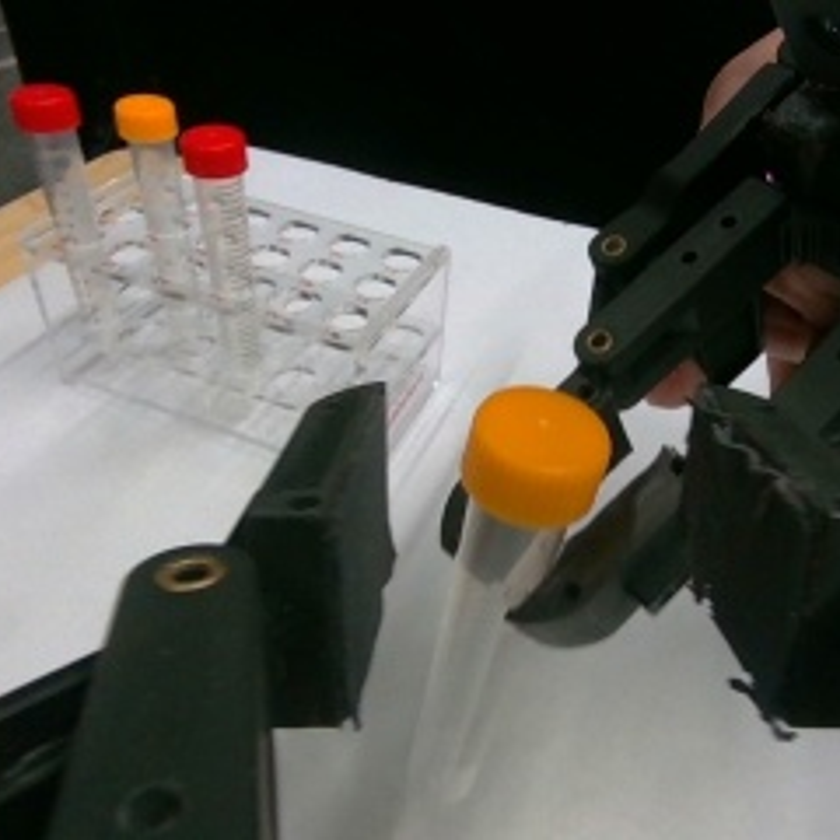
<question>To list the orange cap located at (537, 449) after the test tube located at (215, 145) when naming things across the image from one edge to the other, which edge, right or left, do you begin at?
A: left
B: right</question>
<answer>A</answer>
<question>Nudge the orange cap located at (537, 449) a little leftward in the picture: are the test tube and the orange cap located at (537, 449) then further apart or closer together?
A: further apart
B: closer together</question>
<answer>B</answer>
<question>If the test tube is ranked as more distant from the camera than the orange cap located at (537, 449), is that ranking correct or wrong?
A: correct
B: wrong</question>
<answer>A</answer>
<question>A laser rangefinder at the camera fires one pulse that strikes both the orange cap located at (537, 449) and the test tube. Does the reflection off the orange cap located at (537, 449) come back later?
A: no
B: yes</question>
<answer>A</answer>
